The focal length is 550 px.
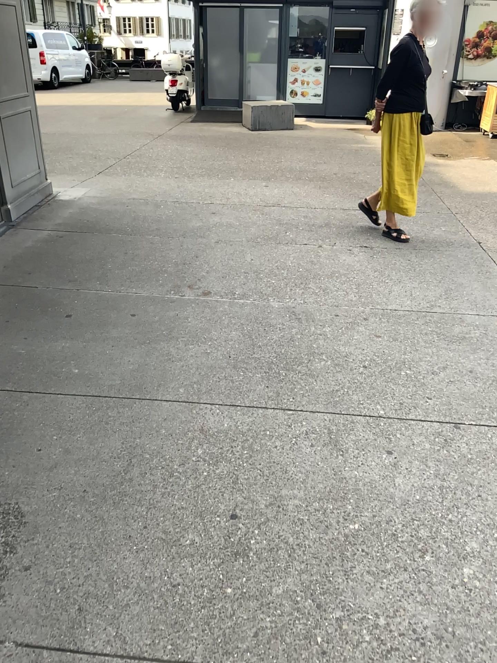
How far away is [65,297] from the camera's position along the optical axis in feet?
11.2

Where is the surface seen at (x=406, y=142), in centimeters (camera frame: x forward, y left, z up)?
(412, -119, 136)

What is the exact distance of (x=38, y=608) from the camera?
5.01 ft

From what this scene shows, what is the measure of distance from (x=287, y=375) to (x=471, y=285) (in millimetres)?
1755

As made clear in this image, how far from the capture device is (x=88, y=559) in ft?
5.48

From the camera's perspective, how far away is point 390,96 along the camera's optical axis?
402cm

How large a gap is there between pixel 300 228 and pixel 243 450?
2919 millimetres

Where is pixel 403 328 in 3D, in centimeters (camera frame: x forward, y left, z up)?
(309, -88, -3)

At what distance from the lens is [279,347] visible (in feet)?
9.46

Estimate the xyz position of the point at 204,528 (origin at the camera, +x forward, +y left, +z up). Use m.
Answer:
(1.78, 0.14, -0.66)

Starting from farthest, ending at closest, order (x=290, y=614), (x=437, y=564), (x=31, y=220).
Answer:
(x=31, y=220)
(x=437, y=564)
(x=290, y=614)

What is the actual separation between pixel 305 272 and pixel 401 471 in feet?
6.68

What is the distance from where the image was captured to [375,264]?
4012mm

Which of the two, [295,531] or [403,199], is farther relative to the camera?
[403,199]

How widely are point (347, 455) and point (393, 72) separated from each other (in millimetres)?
3027

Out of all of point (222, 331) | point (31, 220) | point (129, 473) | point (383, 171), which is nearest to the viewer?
point (129, 473)

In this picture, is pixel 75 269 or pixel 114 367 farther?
pixel 75 269

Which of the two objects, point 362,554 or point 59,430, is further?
point 59,430

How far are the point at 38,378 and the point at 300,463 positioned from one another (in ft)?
4.30

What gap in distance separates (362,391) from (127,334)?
4.24ft

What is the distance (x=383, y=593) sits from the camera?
1.58 m

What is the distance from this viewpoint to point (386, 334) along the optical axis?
303 centimetres

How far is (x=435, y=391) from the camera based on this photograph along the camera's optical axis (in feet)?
8.29
